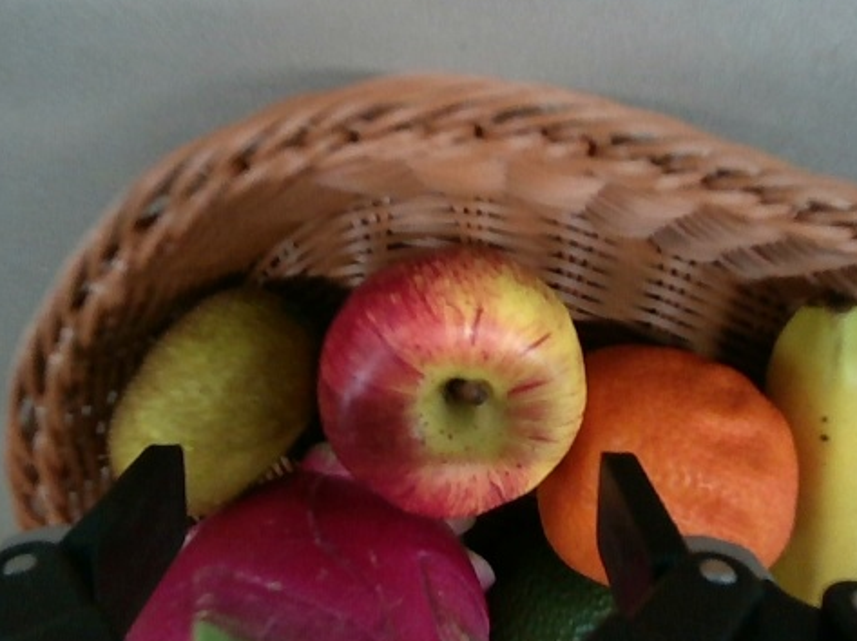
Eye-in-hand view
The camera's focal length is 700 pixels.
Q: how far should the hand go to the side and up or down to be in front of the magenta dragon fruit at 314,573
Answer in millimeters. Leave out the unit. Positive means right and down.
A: -20, 24
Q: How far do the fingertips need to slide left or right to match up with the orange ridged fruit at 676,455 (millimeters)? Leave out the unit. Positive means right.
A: 74
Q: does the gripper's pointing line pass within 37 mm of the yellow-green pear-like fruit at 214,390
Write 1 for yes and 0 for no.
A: 0
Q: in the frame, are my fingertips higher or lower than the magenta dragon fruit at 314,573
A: higher
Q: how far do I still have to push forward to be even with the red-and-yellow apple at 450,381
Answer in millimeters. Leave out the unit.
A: 10
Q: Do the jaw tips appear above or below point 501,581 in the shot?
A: above
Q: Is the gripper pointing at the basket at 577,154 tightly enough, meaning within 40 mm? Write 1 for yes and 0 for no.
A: 0
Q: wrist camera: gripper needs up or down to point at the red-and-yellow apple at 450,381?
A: up
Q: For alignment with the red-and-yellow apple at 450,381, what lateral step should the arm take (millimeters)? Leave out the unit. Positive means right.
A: 14
